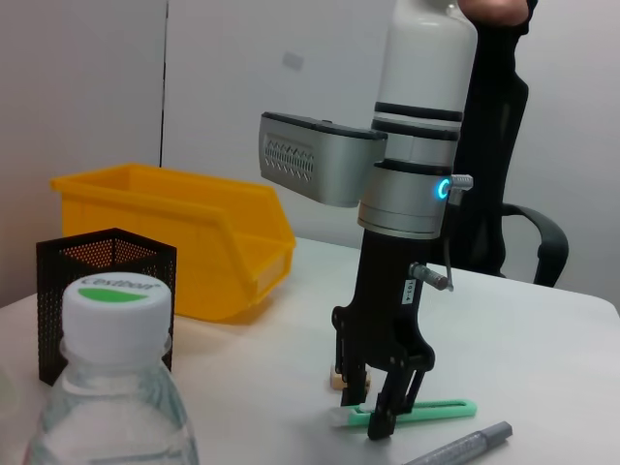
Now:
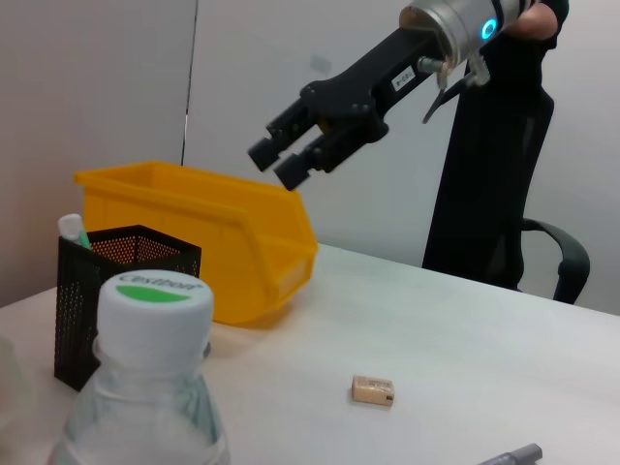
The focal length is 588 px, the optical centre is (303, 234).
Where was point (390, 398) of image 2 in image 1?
[368, 385]
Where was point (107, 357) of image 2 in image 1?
[73, 356]
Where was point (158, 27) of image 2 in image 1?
[129, 31]
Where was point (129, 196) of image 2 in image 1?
[105, 200]
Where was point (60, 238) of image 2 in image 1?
[38, 245]
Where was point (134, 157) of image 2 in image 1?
[111, 160]
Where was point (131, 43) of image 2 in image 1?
[102, 47]
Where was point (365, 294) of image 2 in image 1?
[344, 285]
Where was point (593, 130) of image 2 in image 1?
[569, 113]
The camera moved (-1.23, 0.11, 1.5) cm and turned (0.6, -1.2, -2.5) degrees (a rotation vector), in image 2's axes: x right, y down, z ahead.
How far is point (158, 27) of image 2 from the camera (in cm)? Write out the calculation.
In image 1: (129, 31)
Lens distortion: small
With the camera's turn undone = (129, 31) rotated by (-0.6, 1.2, 2.5) degrees = (152, 32)
Disparity in x = 152 - 158 = -6 px, too small to triangulate
Depth by eye ≈ 78.3 cm
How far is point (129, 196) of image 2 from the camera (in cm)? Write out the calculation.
In image 1: (105, 200)
Lens distortion: small
With the camera's turn undone = (105, 200) rotated by (-0.6, 1.2, 2.5) degrees = (120, 198)
Disparity in x = 120 - 129 = -9 px, too small to triangulate
Depth by eye ≈ 54.9 cm
